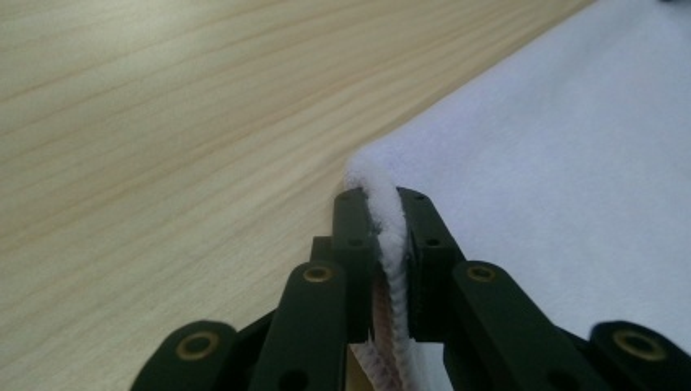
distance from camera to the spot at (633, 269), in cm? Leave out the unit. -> 14.0
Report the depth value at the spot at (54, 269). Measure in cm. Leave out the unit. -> 9.2
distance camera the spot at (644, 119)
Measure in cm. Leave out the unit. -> 19.6
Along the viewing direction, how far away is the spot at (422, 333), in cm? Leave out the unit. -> 8.0
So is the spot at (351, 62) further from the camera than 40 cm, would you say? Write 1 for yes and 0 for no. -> 0
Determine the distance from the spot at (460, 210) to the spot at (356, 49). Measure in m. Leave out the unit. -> 0.087
